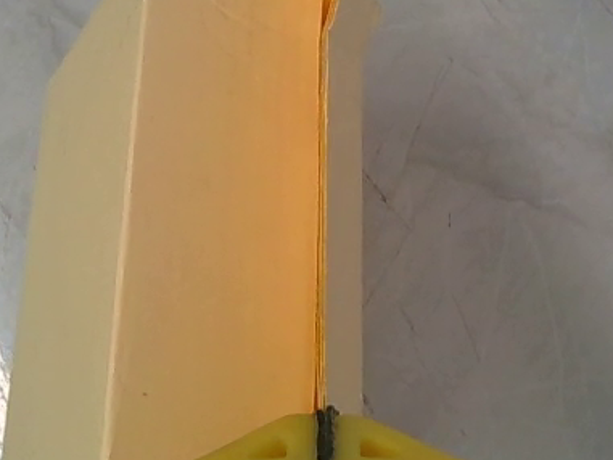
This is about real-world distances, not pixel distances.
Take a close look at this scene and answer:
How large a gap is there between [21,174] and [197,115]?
5.20 inches

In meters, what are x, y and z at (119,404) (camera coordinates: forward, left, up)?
(0.106, 0.031, -0.029)

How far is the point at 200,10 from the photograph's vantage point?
0.401 feet

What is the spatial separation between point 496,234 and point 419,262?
0.093ft

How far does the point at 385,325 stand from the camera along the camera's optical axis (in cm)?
20.8

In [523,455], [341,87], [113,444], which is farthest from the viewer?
[523,455]

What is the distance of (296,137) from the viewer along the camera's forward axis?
125 millimetres

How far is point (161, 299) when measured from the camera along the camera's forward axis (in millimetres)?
111

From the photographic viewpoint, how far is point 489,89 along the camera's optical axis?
22.5cm

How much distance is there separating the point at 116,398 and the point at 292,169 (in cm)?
5.2

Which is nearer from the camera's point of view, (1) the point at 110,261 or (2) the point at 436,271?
(1) the point at 110,261

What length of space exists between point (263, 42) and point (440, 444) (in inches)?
5.46

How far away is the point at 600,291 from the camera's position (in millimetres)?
209

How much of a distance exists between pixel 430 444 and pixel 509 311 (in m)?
0.050

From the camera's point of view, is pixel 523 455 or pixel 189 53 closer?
pixel 189 53

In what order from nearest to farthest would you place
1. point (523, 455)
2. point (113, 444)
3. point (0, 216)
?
point (113, 444), point (523, 455), point (0, 216)

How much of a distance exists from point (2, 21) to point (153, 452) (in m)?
0.196

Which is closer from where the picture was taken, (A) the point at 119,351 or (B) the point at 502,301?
(A) the point at 119,351

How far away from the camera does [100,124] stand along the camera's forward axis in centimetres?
13.3

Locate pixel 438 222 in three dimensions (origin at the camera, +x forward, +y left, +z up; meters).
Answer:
(0.215, -0.045, 0.003)

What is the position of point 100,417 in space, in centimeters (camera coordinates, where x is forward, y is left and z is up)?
(10.7, 3.5, -3.2)

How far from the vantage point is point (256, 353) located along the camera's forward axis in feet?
0.377

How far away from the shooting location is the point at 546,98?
22.3 centimetres
